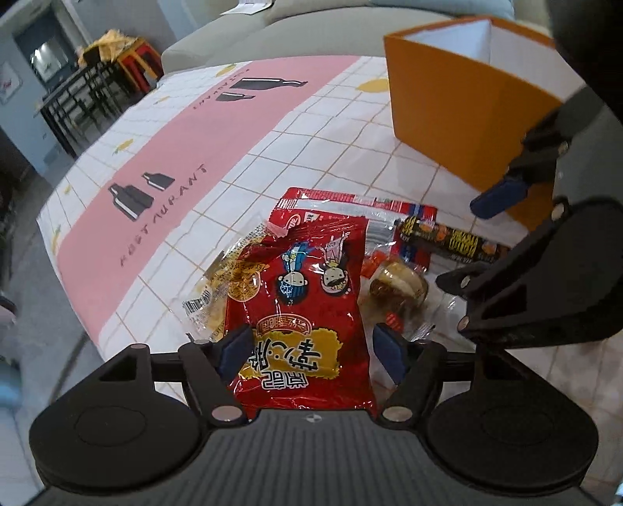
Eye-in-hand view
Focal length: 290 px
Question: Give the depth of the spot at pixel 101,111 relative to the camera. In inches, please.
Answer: 95.8 in

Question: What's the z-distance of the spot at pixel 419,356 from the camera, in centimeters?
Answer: 9.0 cm

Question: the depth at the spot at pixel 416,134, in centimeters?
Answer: 25.0 cm

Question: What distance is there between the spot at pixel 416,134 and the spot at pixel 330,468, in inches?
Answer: 10.9 in

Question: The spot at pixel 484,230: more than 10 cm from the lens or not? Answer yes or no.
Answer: yes

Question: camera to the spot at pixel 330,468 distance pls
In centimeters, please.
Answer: 4.5 cm

